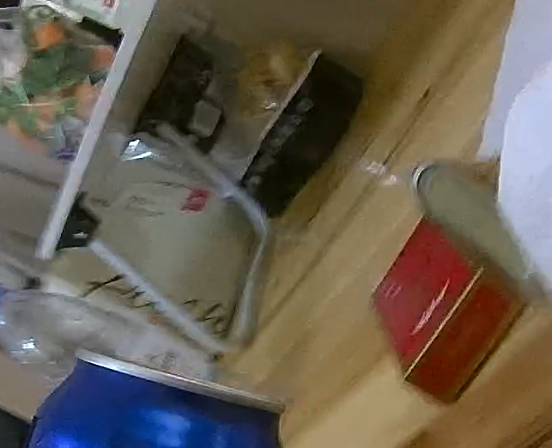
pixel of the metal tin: [462, 196]
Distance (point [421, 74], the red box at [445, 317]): 0.313 meters
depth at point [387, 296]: 0.297 meters
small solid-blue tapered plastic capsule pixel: No small solid-blue tapered plastic capsule in this image
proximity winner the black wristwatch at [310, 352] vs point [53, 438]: Not found
